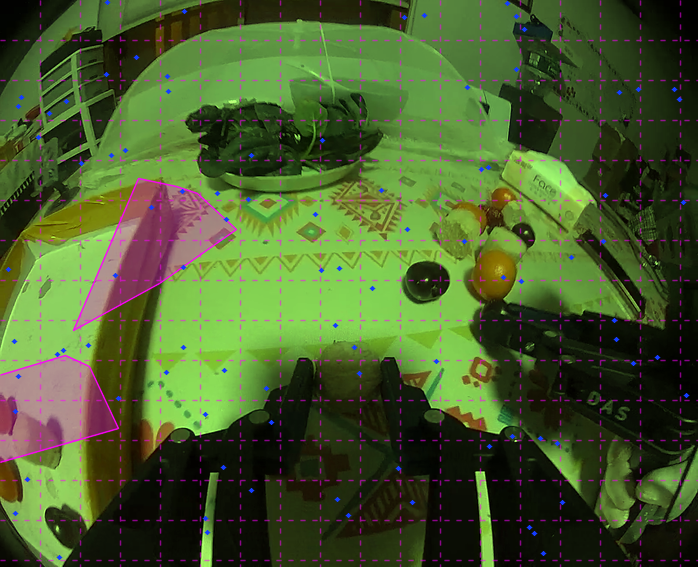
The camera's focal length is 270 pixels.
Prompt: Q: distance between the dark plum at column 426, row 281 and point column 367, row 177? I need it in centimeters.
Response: About 16.6 cm.

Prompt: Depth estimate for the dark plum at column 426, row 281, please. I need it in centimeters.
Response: About 15.6 cm.

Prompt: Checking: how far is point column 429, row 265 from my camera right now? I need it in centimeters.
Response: About 16.1 cm.

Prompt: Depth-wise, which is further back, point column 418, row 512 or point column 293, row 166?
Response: Point column 293, row 166.

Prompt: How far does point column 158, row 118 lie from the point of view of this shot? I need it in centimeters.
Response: About 27.0 cm.

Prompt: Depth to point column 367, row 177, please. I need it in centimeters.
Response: About 26.9 cm.

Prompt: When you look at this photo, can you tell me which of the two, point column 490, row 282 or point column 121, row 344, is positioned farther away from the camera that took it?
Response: Point column 490, row 282.

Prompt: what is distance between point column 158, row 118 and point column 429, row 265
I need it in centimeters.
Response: About 44.5 cm.

